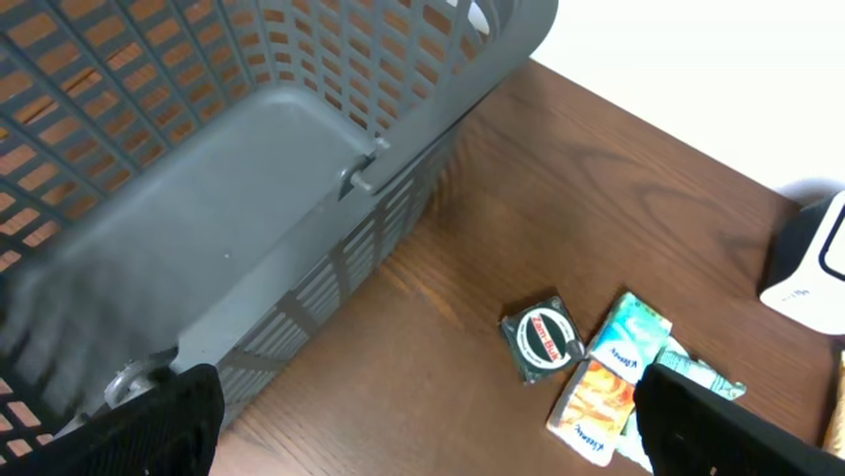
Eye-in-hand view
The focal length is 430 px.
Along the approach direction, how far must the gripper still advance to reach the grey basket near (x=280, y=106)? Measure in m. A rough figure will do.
0.41
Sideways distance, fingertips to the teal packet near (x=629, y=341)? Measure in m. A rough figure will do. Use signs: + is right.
+0.19
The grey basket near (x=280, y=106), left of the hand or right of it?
left
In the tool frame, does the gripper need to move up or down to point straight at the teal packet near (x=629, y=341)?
down
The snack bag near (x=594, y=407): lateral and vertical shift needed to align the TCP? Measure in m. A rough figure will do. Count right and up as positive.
+0.15, -0.23
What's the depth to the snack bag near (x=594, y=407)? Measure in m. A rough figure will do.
0.38
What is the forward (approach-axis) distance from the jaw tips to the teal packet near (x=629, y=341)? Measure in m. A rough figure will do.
0.25
